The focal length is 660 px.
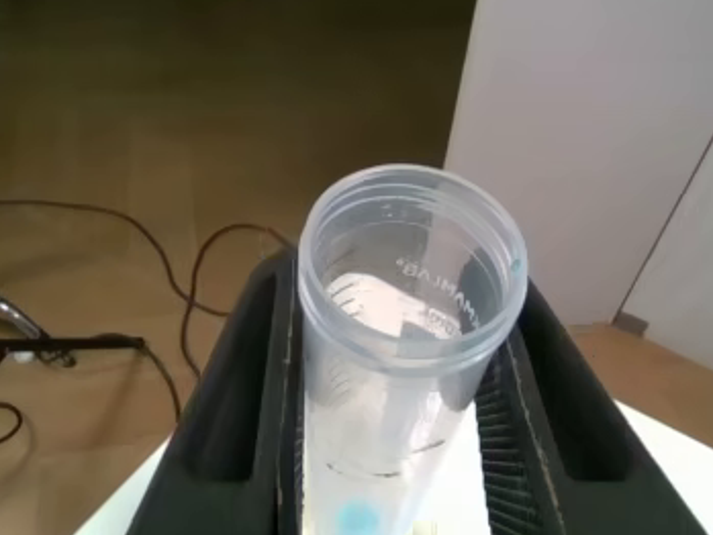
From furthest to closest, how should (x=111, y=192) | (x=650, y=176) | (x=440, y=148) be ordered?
(x=440, y=148) > (x=111, y=192) > (x=650, y=176)

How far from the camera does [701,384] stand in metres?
1.282

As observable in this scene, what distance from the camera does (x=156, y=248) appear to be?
1513 mm

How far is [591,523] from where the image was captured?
2.88 inches

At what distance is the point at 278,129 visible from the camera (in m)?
1.872

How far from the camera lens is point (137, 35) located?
7.252 feet

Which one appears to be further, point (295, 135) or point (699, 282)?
point (295, 135)

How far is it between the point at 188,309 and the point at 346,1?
152.8cm

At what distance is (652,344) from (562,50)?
681 millimetres

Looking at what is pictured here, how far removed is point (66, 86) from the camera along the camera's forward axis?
1982mm

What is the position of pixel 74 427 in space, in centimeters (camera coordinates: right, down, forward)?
(-50.6, 28.8, 114.3)

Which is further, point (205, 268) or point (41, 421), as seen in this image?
point (205, 268)

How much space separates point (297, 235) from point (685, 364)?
0.860 meters

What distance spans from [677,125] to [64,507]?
113.7 centimetres

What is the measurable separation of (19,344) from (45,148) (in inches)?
36.81

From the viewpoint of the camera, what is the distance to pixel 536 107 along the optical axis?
0.989 metres

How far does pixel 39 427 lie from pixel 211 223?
0.634 meters

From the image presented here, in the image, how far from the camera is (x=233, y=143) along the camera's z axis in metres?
1.816

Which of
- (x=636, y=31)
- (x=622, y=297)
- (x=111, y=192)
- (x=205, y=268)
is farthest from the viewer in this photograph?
(x=111, y=192)

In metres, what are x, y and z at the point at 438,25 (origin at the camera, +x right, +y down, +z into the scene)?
(0.277, -0.832, 2.333)

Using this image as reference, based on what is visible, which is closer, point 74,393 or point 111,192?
point 74,393

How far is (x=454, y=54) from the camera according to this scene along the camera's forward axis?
7.217 ft

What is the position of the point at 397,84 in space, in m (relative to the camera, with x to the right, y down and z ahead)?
(0.121, -0.558, 2.060)
